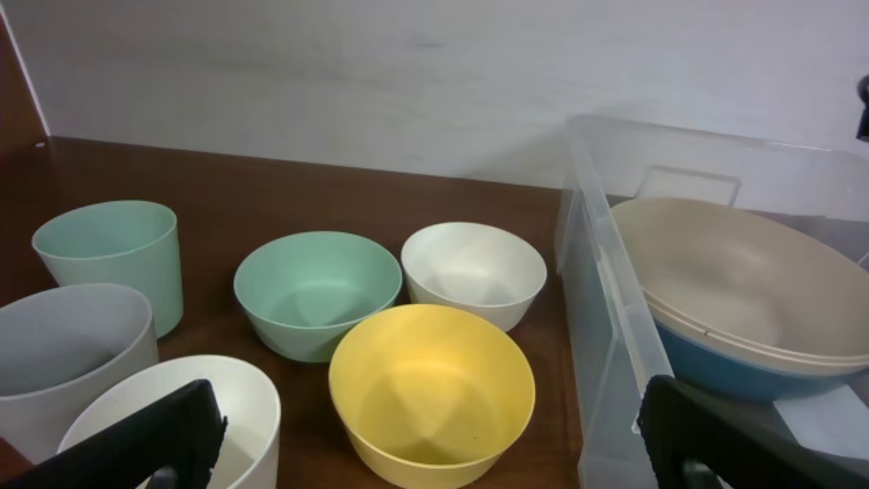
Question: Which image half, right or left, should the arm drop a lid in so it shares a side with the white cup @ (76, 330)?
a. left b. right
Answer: a

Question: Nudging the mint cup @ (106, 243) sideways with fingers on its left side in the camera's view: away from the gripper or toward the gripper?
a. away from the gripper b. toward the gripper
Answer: b

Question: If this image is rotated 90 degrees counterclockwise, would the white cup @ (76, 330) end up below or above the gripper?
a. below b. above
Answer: a

